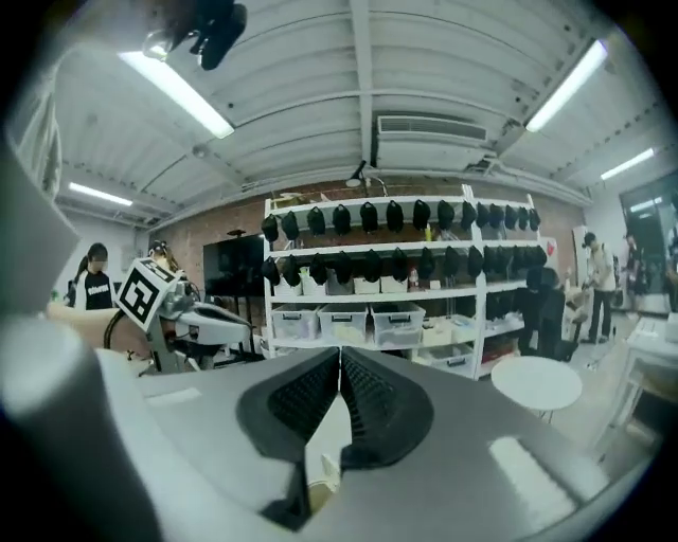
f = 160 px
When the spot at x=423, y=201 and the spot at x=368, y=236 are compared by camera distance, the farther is the spot at x=368, y=236.
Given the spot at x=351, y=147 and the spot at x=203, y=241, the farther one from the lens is the spot at x=203, y=241.
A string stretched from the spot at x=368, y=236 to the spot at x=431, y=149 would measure 127 centimetres.
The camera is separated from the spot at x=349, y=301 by 132 centimetres.
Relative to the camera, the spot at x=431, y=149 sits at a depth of 139 centimetres.
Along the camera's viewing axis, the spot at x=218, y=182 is 212 centimetres out.
